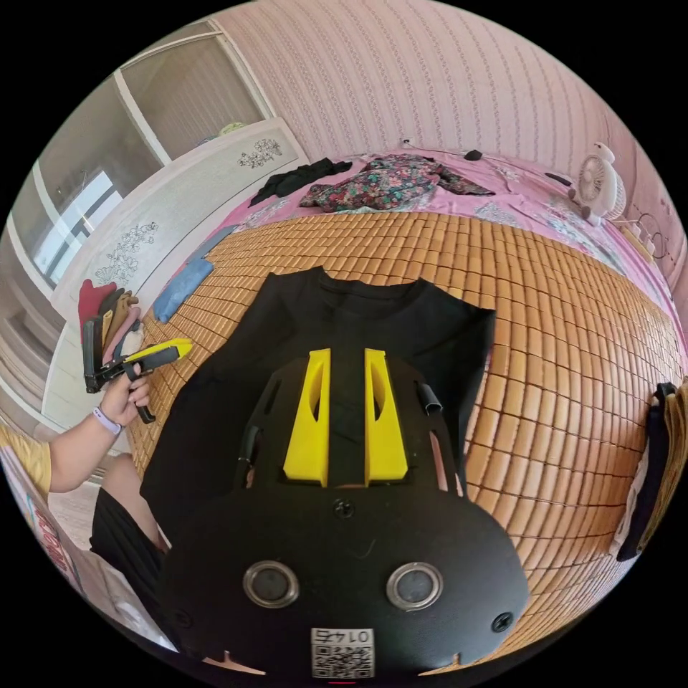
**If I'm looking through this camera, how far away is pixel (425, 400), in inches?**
approximately 3.1 in

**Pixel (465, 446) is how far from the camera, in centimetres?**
approximately 15.8 cm

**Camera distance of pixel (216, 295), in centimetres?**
approximately 43.3 cm

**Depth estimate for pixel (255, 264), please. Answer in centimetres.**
approximately 44.5 cm

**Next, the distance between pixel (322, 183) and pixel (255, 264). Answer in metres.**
approximately 0.611 m

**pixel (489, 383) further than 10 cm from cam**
yes

